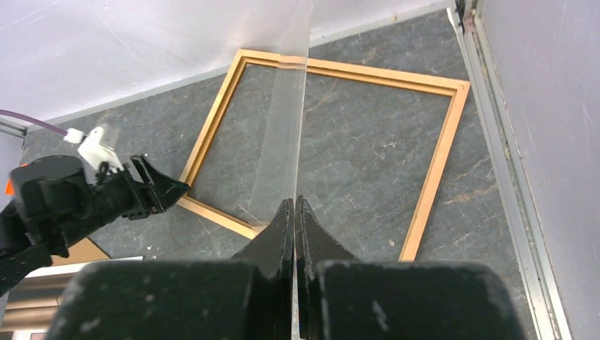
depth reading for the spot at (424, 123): 0.468m
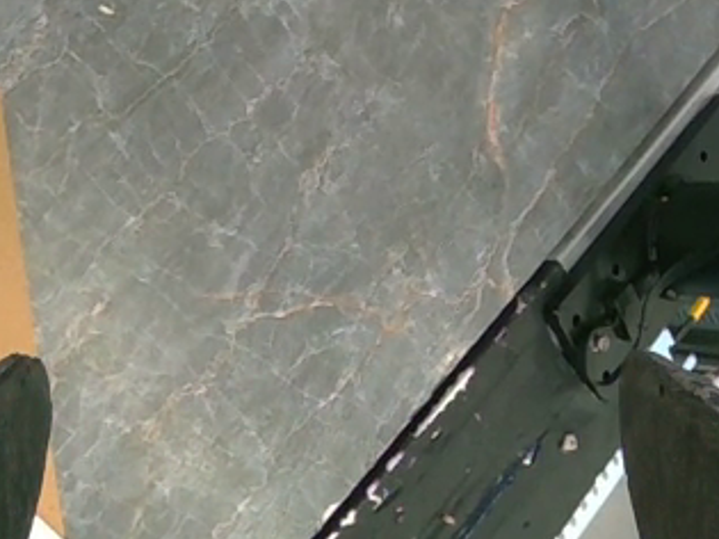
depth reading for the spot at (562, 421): 0.517m
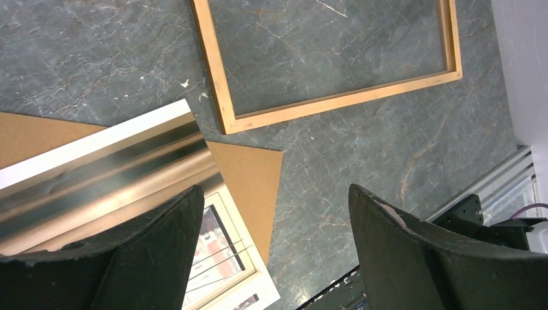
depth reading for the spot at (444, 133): 0.511m
